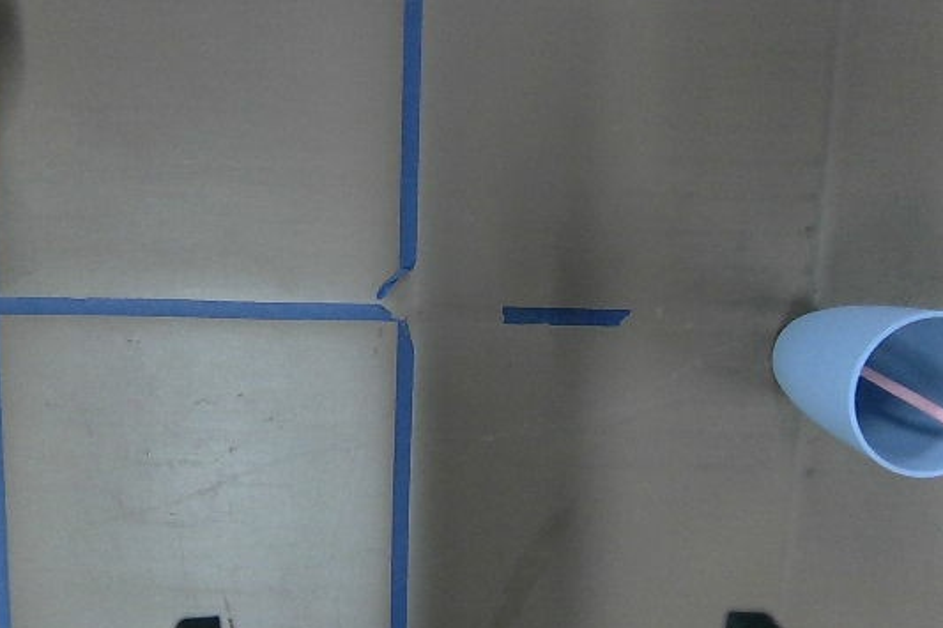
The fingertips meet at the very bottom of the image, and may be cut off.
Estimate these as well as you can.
**How far does the arm still need to advance before the fingertips are even with the cup at (924, 351)?**
27 centimeters

**I'm aiming for the cup at (924, 351): left or right from here?**
right

